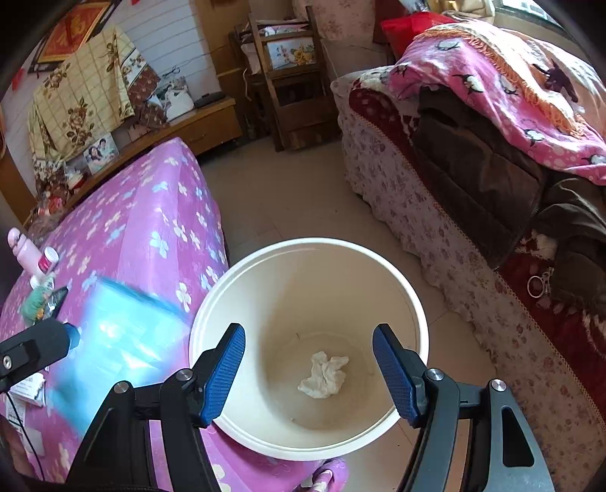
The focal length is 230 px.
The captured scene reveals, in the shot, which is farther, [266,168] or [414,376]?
[266,168]

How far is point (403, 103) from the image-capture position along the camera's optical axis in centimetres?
36.7

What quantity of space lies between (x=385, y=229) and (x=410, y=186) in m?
0.296

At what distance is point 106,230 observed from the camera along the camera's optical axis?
306mm

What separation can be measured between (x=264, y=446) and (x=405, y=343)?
7.28 inches

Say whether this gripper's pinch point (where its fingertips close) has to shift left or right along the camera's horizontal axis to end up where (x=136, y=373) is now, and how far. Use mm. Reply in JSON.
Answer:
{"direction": "left", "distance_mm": 147}

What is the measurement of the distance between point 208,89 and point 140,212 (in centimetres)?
146.8

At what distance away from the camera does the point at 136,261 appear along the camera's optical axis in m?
0.230

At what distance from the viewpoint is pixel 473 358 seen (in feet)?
1.548

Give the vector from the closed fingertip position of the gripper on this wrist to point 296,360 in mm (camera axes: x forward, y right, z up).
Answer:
(305, -19, -144)

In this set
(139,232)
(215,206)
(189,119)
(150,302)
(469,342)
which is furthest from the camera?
(189,119)

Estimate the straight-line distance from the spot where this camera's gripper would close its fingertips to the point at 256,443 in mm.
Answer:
139

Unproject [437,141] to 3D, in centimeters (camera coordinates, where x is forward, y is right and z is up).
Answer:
(30.2, 22.0, 21.3)

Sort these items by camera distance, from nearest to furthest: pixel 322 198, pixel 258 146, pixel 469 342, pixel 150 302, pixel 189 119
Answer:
pixel 150 302, pixel 469 342, pixel 322 198, pixel 189 119, pixel 258 146

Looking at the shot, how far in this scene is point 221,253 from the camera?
0.567 m

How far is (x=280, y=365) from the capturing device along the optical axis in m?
0.433

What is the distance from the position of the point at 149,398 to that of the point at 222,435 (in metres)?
0.175

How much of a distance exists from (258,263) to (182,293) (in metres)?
0.110

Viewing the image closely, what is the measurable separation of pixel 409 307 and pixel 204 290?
30.4 cm

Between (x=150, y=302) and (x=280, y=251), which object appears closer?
(x=150, y=302)

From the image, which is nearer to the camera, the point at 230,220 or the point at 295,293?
the point at 295,293

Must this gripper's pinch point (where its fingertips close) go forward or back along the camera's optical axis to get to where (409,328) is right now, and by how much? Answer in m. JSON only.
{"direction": "forward", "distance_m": 0.106}

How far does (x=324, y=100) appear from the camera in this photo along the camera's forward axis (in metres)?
1.075

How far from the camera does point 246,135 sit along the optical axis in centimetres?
147.2

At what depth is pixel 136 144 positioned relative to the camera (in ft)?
3.350

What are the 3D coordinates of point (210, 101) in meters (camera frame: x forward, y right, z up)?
(1.137, -0.617, 1.089)

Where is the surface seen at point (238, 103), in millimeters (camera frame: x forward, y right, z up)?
(1310, -473, 1173)
